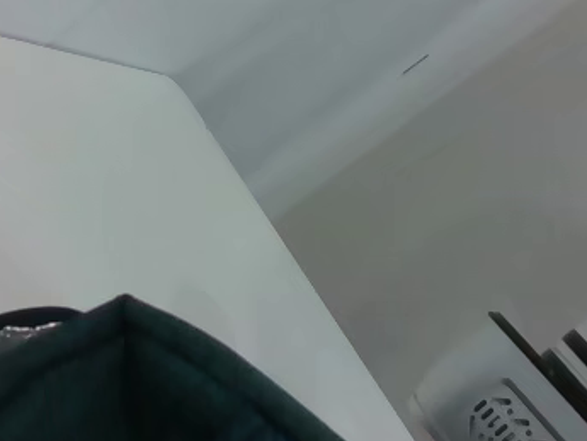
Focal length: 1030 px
depth to the spot at pixel (553, 155):
5.7 feet
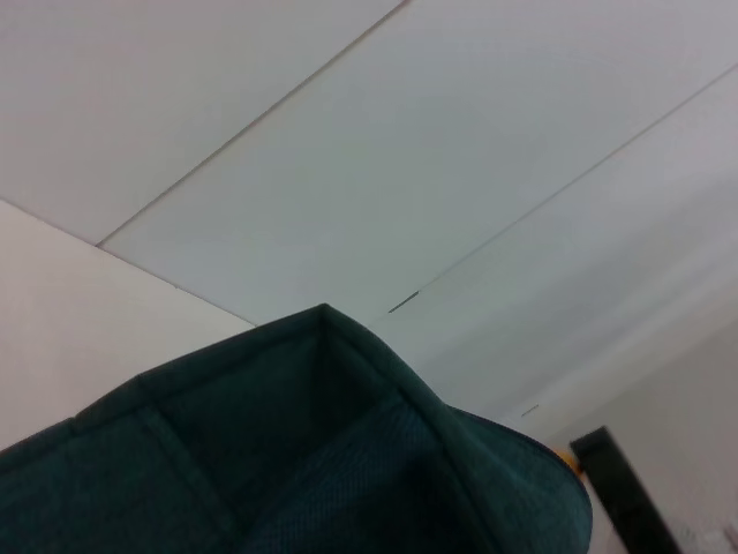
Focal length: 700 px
depth to the spot at pixel (733, 136):
2.9 feet
